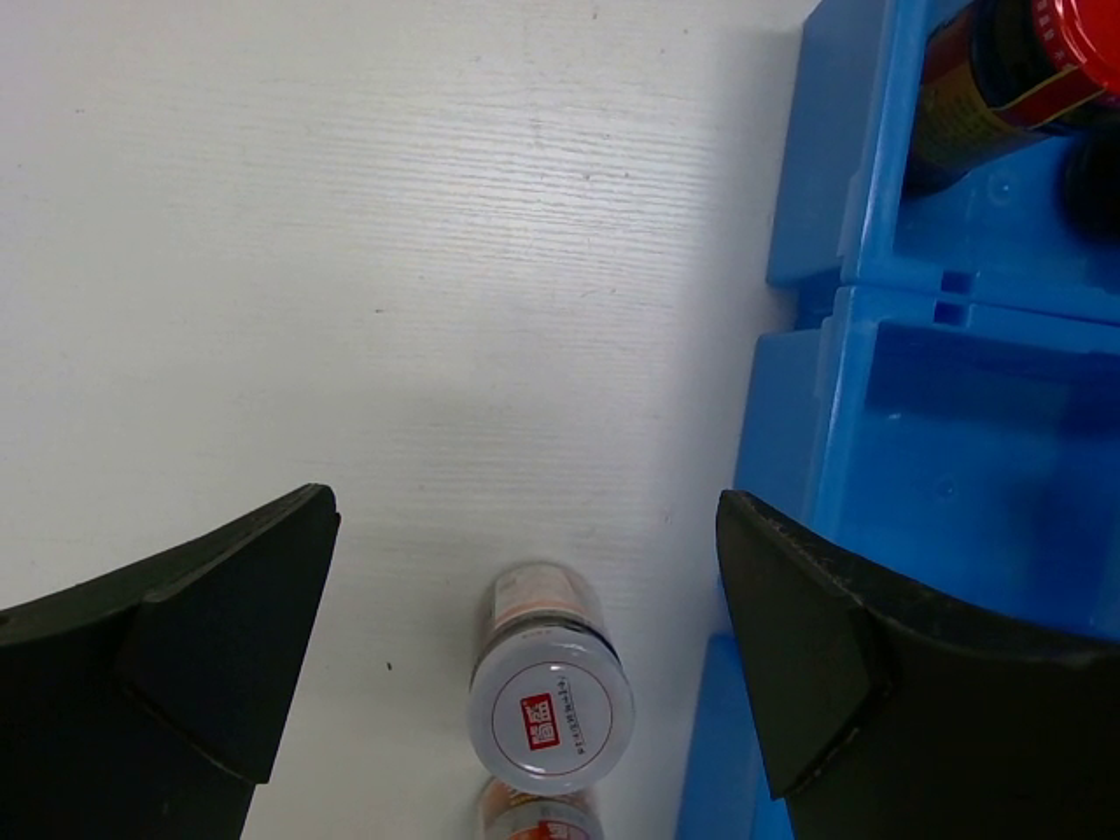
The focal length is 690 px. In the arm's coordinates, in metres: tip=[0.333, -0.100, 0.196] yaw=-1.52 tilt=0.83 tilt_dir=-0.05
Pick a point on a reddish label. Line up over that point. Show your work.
Reddish label: pixel (538, 713)
Where the gripper would land: (498, 440)
Error right in the image ≈ 0.011 m
Error up in the image ≈ -0.092 m
Image right, in the arm's axes = (cos(yaw), sin(yaw)) = (cos(-1.52), sin(-1.52)) = (0.051, -0.999)
Image up, in the arm's axes = (-sin(yaw), cos(yaw)) = (0.999, 0.051)
Move = error right * image right + error up * image up = 0.011 * (0.051, -0.999) + (-0.092) * (0.999, 0.051) = (-0.091, -0.016) m
Goal = tip + move = (0.333, -0.100) + (-0.091, -0.016) = (0.242, -0.116) m
Length of the move = sqrt((-0.091)^2 + (-0.016)^2) = 0.092 m
Lined up already (within 0.02 m)? 0.092 >= 0.02, so no
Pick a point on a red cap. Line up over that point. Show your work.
Red cap: pixel (1094, 53)
Where the gripper would land: (498, 440)
Error right in the image ≈ 0.166 m
Error up in the image ≈ 0.122 m
Image right, in the arm's axes = (cos(yaw), sin(yaw)) = (cos(-1.52), sin(-1.52)) = (0.051, -0.999)
Image up, in the arm's axes = (-sin(yaw), cos(yaw)) = (0.999, 0.051)
Move = error right * image right + error up * image up = 0.166 * (0.051, -0.999) + 0.122 * (0.999, 0.051) = (0.130, -0.160) m
Goal = tip + move = (0.333, -0.100) + (0.130, -0.160) = (0.463, -0.260) m
Length of the move = sqrt(0.130^2 + (-0.160)^2) = 0.206 m
Lined up already (within 0.02 m)? 0.206 >= 0.02, so no
